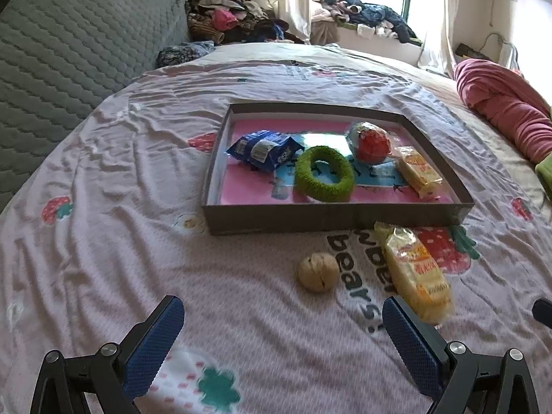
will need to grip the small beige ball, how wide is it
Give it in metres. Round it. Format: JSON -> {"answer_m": 0.03}
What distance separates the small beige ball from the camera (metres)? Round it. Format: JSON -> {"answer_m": 0.18}
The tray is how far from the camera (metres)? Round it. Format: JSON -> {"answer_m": 0.20}
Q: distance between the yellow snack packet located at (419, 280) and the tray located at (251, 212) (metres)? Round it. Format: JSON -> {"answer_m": 0.15}
